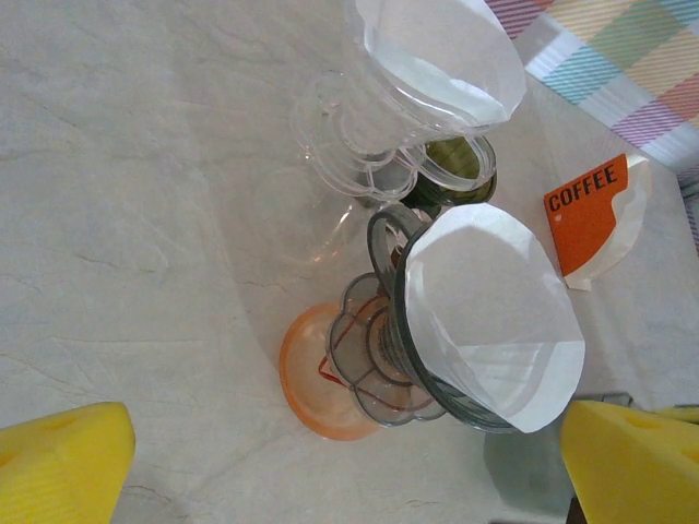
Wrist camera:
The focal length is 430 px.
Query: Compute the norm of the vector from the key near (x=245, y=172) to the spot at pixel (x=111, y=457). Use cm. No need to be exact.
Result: not in frame
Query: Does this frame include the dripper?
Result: yes
